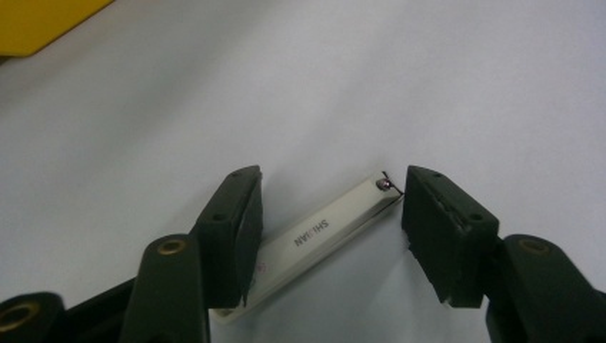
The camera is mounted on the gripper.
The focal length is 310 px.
Distance of the spot at pixel (336, 166) relative to the spot at pixel (82, 296)? (in inches) 3.8 in
The spot at pixel (515, 135) farther than the spot at pixel (82, 296) by? (in inches) 1.2 in
The spot at pixel (366, 199) and the spot at pixel (365, 50): distance? (in inches) 2.9 in
